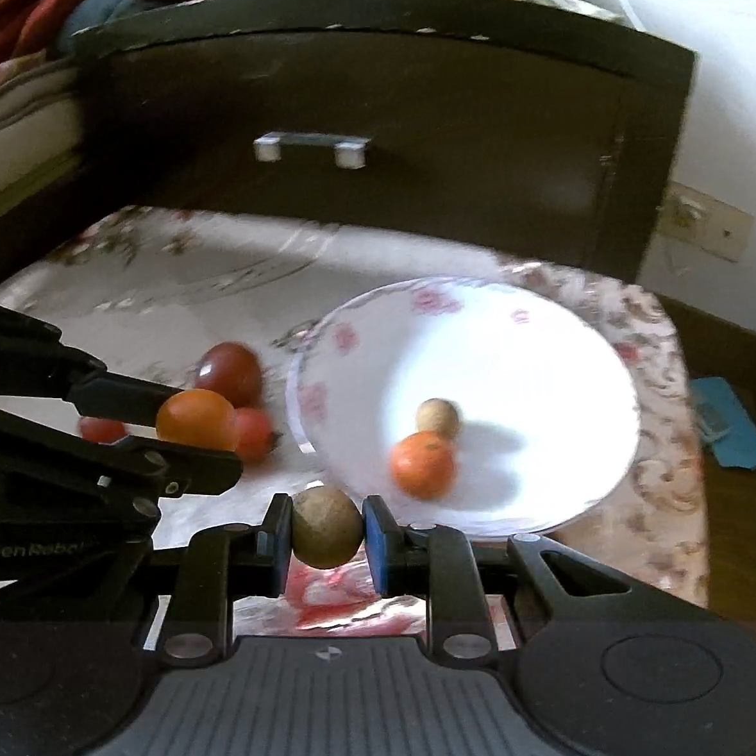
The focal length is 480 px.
### Relative position in the image: is the white floral plate at 544,394 right or left of the small tan round fruit at 327,519?
right

### For a robot that picked up the white floral plate at 544,394, which way would it carry it to reach the orange at 423,467, left or right in the frame?
left

### Suppose the small tan round fruit at 327,519 doesn't move. Would the white floral plate at 544,394 have to travel farther from the camera or closer to the camera to reach it?
closer

### Compared to the brown round fruit at 231,369, does the orange at 423,467 lie to the left or the right in this wrist-camera image?
right

